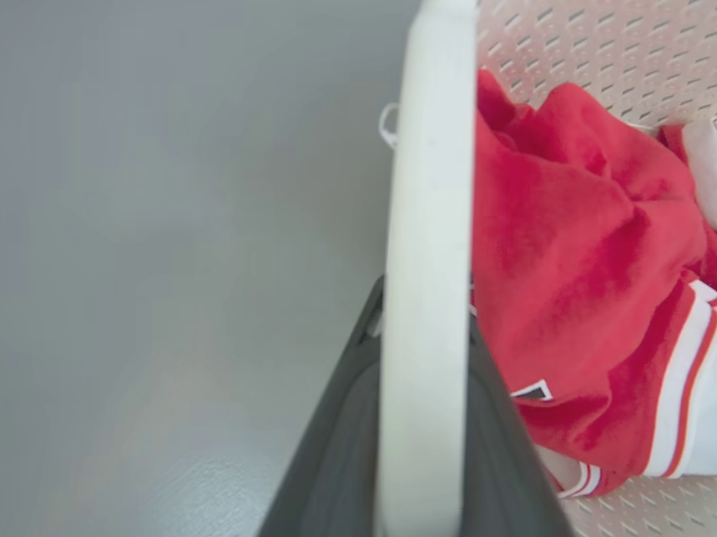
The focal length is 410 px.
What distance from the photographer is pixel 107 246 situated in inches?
7.95

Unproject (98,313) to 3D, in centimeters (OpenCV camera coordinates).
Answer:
(-12.2, 2.1, 20.2)

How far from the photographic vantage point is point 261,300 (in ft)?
0.69

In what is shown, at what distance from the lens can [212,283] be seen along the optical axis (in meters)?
0.21

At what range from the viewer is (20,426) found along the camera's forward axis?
199mm

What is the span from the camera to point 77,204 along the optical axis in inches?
7.97

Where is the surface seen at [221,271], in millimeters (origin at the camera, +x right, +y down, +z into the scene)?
(-66, 1, 207)

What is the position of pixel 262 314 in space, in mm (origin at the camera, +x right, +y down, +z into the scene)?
(-47, 23, 209)

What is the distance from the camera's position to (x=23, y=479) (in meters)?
0.20

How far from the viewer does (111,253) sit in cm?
20.2

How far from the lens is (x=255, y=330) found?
209 mm

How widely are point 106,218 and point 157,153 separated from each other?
0.128ft

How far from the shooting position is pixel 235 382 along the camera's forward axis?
8.19 inches
